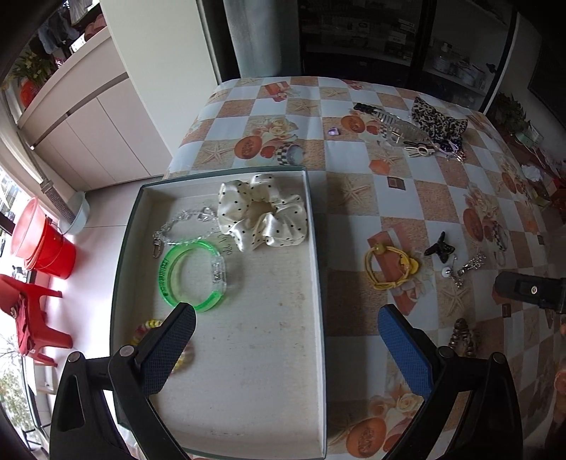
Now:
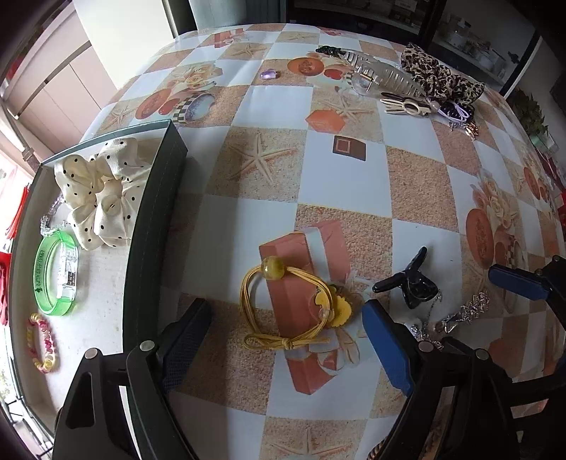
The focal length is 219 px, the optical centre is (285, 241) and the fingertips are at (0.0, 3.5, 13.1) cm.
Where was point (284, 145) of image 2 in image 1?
[363, 184]
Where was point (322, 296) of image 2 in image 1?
[404, 259]
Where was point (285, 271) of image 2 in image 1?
[385, 249]
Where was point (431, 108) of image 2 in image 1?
[434, 148]
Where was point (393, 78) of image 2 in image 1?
[410, 130]
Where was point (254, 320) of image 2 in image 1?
[374, 277]
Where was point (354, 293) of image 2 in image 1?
[416, 258]
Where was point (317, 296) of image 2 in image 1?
[401, 260]
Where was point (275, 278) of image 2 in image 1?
[381, 252]
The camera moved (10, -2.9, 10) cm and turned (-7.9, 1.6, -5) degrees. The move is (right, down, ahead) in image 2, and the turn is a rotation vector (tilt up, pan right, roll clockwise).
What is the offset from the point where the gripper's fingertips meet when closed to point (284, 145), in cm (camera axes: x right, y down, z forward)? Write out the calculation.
Match in image 1: (363, 184)
Lens distortion: too large to triangulate
Depth: about 15.0 cm
Right of the camera: about -0.1 cm
Down from the camera: about -7.1 cm
From the fingertips = (right, down, depth) - fingertips = (-0.1, -7.1, 15.0) - (0.0, 3.5, 13.1) = (-0.1, -10.6, 1.9) cm
Between the fingers? no
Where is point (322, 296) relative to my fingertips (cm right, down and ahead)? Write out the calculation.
Match in image 1: (404, 259)
Lens distortion: too large to triangulate
Depth: about 11.4 cm
Right of the camera = (x - centre x) * depth / focal length = (322 - 285) * 11.4 / 219 = 1.9 cm
Down from the camera = (y - centre y) * depth / focal length = (296 - 241) * 11.4 / 219 = 2.9 cm
From the fingertips = (right, down, depth) - fingertips = (1.9, 2.9, 11.4) - (0.0, 3.5, 13.1) = (1.9, -0.6, -1.7) cm
Between the fingers? yes
